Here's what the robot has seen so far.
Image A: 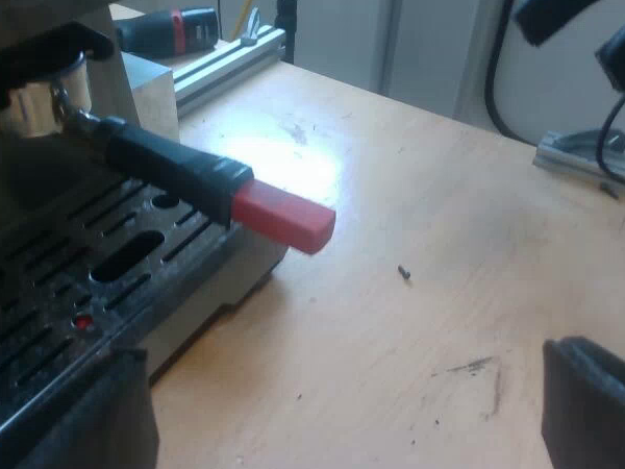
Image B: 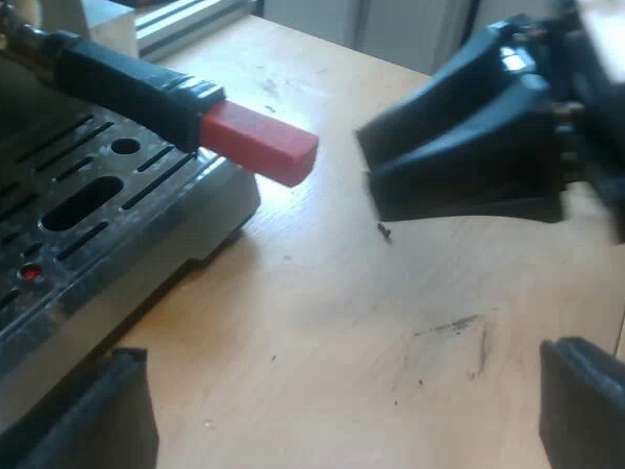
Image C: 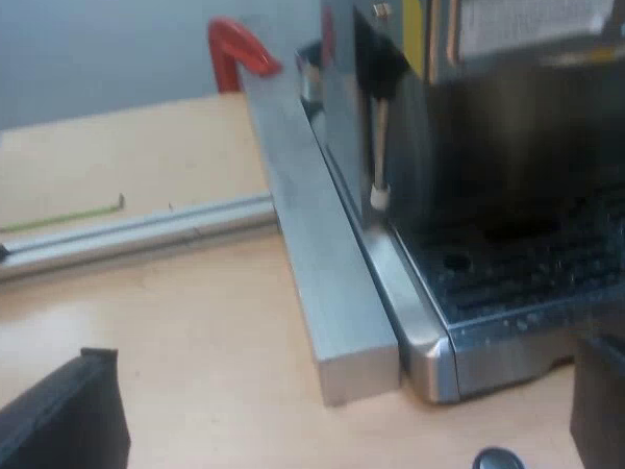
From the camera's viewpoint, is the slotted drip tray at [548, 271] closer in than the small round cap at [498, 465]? No
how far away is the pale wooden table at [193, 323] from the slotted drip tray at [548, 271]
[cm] 25.6 centimetres
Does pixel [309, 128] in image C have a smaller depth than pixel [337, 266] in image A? No
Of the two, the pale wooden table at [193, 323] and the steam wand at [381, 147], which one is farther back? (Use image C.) The pale wooden table
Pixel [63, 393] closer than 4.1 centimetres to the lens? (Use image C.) No
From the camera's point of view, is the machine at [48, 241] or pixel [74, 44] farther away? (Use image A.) The machine at [48, 241]
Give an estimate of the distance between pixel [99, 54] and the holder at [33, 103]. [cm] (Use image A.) 5.6 centimetres
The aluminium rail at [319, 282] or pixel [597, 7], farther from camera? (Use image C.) The aluminium rail at [319, 282]
